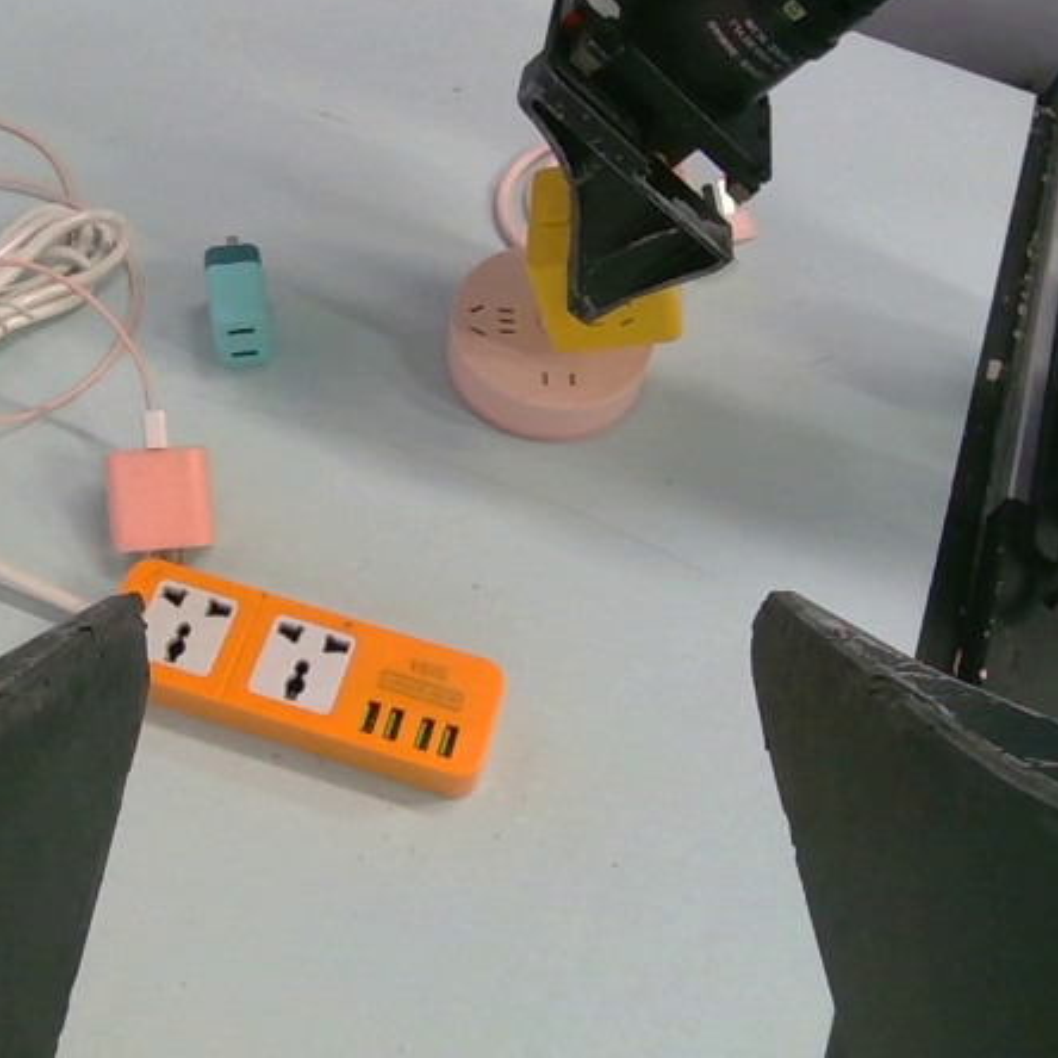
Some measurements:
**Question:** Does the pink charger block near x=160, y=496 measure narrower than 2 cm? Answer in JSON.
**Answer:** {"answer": false}

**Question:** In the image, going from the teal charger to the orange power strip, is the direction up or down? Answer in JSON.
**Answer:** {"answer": "down"}

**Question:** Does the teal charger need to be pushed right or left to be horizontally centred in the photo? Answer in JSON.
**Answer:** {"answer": "right"}

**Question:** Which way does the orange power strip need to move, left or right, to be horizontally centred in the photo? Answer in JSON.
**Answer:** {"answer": "right"}

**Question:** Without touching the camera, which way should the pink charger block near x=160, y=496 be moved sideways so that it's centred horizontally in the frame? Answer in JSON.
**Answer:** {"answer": "right"}

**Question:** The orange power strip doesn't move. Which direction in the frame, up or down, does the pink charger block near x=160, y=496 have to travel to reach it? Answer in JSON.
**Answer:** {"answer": "down"}

